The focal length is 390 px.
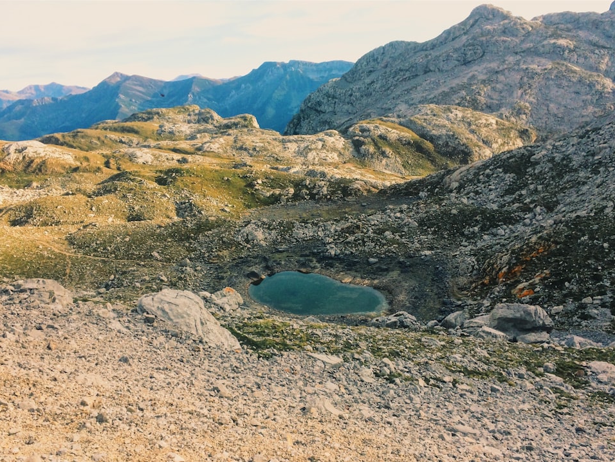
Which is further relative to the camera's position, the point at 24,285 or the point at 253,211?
the point at 253,211

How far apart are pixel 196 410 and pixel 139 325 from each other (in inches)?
388

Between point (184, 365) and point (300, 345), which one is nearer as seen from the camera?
point (184, 365)

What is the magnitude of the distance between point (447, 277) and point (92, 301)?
37827 millimetres

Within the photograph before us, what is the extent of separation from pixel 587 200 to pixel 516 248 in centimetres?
1353

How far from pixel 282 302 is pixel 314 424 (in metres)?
27.9

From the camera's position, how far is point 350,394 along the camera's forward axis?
21325 millimetres

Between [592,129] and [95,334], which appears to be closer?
[95,334]

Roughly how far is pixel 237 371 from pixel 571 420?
17.7 meters

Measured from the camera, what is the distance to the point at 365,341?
28.1m

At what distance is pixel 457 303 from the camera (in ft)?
134

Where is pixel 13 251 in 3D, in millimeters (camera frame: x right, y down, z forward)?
(-35875, 2518, 46153)

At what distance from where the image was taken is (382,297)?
46041mm

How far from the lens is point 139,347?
883 inches

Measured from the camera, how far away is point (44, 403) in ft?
49.8

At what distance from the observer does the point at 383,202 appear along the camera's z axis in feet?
261

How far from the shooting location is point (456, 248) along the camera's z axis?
53685 mm

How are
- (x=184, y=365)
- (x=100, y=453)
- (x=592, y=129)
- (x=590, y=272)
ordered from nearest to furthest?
1. (x=100, y=453)
2. (x=184, y=365)
3. (x=590, y=272)
4. (x=592, y=129)

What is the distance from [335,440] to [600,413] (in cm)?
1487

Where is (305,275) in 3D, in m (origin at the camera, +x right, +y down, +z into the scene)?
(-0.34, 5.96, 52.11)

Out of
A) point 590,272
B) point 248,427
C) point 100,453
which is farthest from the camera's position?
point 590,272

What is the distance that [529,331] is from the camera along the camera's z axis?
31.1m

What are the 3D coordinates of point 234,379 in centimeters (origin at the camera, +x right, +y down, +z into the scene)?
(-403, 817, 2122)
